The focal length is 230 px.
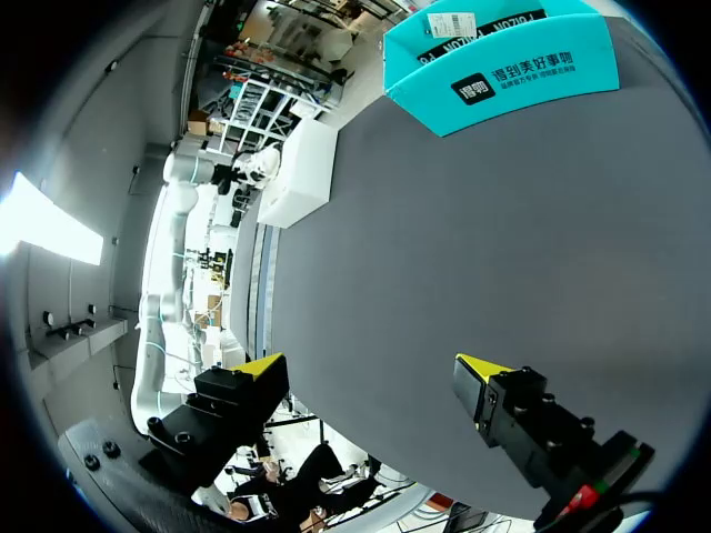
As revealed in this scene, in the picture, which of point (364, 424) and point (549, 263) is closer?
point (549, 263)

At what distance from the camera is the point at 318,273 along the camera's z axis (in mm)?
697

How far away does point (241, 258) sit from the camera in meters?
1.952

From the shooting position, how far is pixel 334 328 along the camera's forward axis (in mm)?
594

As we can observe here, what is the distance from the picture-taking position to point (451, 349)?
13.36 inches

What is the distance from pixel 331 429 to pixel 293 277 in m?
1.849

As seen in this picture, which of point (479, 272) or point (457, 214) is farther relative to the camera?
point (457, 214)

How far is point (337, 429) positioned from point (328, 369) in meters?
0.182

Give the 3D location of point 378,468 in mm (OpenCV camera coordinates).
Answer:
(32, 908, 807)

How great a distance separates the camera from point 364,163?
1.896 ft

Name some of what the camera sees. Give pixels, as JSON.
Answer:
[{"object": "teal box", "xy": [500, 56]}]

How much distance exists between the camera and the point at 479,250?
324 mm

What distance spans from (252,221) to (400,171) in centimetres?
166.9

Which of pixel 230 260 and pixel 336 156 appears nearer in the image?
pixel 336 156

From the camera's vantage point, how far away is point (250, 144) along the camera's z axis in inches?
157.55

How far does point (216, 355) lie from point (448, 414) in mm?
4821

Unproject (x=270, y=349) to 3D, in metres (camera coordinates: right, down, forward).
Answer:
(-0.489, 0.368, 1.016)

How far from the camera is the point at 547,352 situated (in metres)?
0.225
